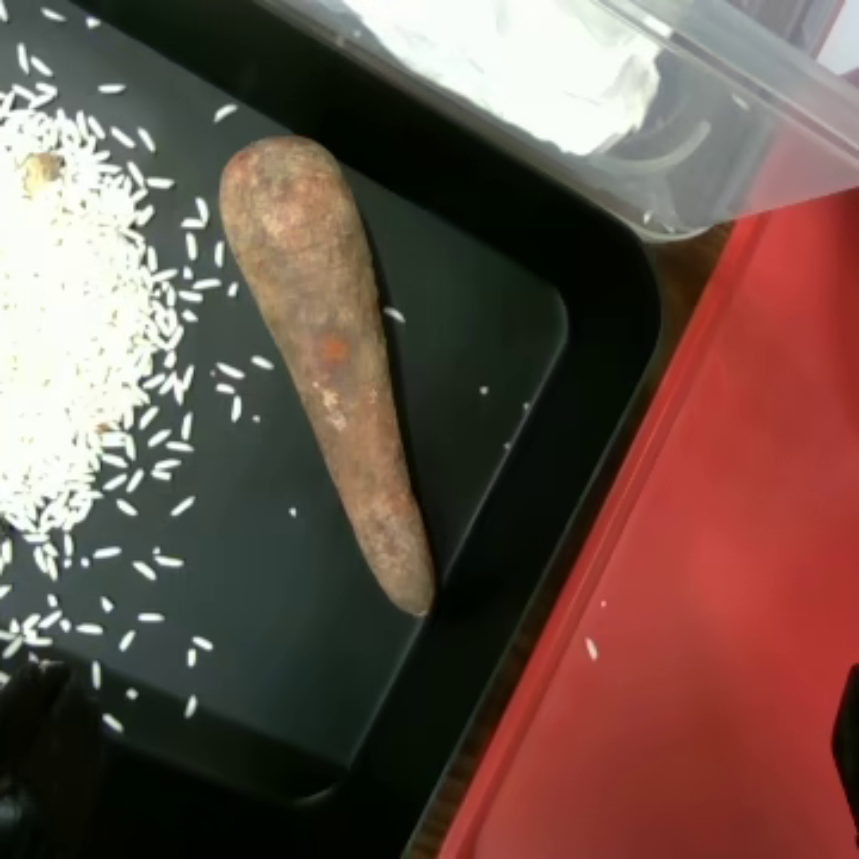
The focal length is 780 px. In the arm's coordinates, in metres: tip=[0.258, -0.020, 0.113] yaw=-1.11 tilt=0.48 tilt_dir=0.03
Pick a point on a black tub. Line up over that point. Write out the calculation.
Black tub: pixel (340, 688)
Spot straight below the gripper: (374, 550)
Gap right in the picture ≈ -0.008 m
Gap up in the picture ≈ -0.042 m
Picture right, in the arm's axes = (cos(yaw), sin(yaw)) = (cos(-1.11), sin(-1.11)) = (0.445, -0.896)
Picture up, in the arm's axes = (-sin(yaw), cos(yaw)) = (0.896, 0.445)
Move = gap right × picture right + gap up × picture up = -0.008 × (0.445, -0.896) + (-0.042) × (0.896, 0.445) = (-0.041, -0.012) m
New position = tip + move = (0.258, -0.020) + (-0.041, -0.012) = (0.217, -0.032) m
Length of the move = √((-0.041)² + (-0.012)²) = 0.043 m
Already lined up (within 0.02 m)? 0.043 ≥ 0.02, so no
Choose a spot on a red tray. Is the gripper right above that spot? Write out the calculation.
Red tray: pixel (795, 552)
Spot straight below the gripper: (374, 550)
Gap right in the picture ≈ 0.133 m
Gap up in the picture ≈ -0.008 m
Picture right, in the arm's axes = (cos(yaw), sin(yaw)) = (cos(-1.11), sin(-1.11)) = (0.445, -0.896)
Picture up, in the arm's axes = (-sin(yaw), cos(yaw)) = (0.896, 0.445)
Move = gap right × picture right + gap up × picture up = 0.133 × (0.445, -0.896) + (-0.008) × (0.896, 0.445) = (0.052, -0.123) m
New position = tip + move = (0.258, -0.020) + (0.052, -0.123) = (0.310, -0.143) m
Length of the move = √(0.052² + (-0.123)²) = 0.134 m
Lined up (within 0.02 m)? 0.134 ≥ 0.02, so no
